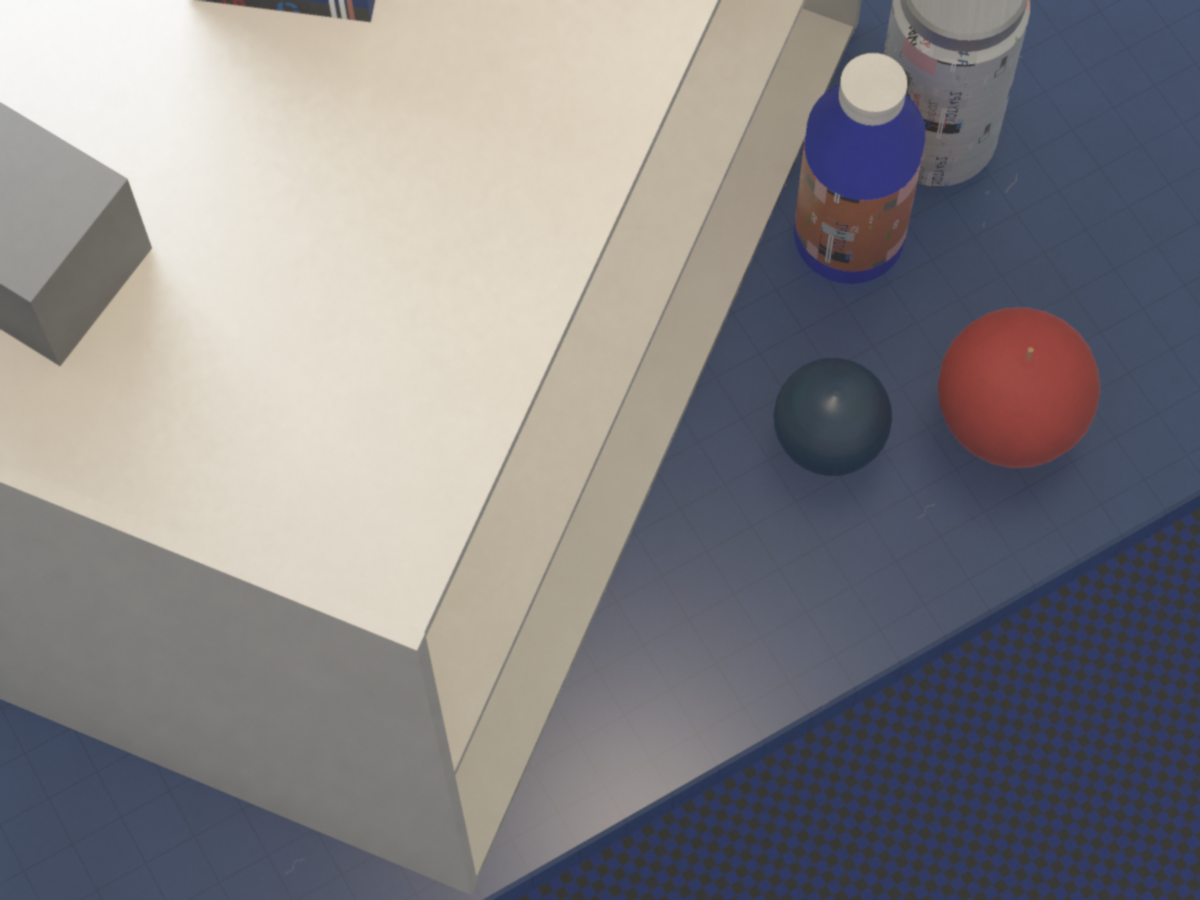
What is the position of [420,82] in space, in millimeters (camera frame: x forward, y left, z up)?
(1077, 66, 136)

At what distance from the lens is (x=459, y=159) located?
41.94 inches

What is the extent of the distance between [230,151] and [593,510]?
1.272ft

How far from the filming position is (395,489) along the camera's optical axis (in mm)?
1018

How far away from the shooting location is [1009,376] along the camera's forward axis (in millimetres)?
1360

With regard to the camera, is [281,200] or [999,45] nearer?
[281,200]

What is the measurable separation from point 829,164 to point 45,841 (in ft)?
1.579

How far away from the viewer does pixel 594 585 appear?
1.391 m

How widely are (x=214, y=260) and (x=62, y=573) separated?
0.142 m

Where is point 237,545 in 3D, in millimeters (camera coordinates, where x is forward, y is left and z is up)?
(1011, 126, -33)

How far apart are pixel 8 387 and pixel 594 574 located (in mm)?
422

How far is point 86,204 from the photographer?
3.275 ft

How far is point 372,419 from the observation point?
1.028 m

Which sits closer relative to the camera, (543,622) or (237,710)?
(237,710)

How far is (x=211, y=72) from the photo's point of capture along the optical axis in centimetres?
107.9

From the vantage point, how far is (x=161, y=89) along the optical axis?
1077 mm

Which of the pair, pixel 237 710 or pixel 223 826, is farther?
pixel 223 826

